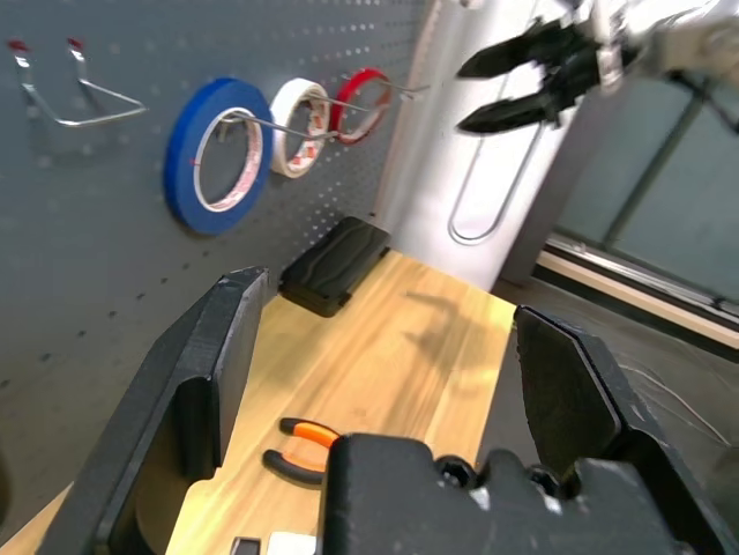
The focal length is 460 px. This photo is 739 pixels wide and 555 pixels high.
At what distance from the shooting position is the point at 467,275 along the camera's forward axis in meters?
1.07

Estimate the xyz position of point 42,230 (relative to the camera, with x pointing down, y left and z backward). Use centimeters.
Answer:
(-2.6, 17.1, -24.2)

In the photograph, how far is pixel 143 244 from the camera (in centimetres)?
31.6

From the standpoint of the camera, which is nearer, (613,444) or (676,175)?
(613,444)

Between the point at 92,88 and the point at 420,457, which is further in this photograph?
the point at 92,88

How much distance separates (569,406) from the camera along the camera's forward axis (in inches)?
3.75

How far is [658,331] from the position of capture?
184.3cm

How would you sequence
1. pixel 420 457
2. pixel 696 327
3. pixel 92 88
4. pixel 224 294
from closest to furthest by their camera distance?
pixel 420 457, pixel 224 294, pixel 92 88, pixel 696 327

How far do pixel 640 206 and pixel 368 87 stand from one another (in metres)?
1.64

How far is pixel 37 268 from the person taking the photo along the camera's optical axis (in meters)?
0.25

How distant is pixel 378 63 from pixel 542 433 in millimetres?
562

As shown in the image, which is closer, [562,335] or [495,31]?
[562,335]

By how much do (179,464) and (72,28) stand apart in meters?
0.23

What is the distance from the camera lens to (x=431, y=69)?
0.82m

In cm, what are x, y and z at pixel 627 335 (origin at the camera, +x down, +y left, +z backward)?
(22.4, -103.7, -177.1)

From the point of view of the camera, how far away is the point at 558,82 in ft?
1.25

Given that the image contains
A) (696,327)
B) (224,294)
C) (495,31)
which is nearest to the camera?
(224,294)

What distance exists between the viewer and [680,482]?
0.226ft

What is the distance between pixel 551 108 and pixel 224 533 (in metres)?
0.43

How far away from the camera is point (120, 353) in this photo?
1.113 ft

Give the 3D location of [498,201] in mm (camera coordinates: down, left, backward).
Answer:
(-160, -277, -940)

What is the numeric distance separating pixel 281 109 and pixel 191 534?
34.3 cm
